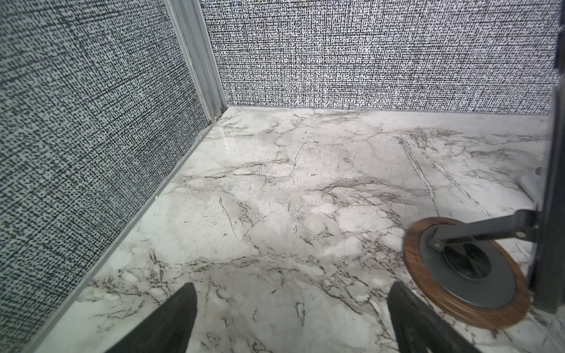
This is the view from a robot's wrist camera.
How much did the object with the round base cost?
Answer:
I can't tell its price from a photo.
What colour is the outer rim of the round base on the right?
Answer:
The outer rim is brown.
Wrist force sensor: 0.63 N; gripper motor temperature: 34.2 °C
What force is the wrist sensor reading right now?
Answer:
0.63 N
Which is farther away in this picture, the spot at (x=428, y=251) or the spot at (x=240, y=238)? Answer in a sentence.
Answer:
The spot at (x=240, y=238) sits farther back.
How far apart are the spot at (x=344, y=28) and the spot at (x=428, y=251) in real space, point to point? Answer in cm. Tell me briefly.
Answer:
36.5 centimetres or so.
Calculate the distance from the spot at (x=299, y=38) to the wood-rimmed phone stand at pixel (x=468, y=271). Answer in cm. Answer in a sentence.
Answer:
That's roughly 41.2 centimetres.
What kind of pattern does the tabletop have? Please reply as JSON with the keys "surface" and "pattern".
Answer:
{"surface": "tabletop", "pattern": "marble-like veins"}
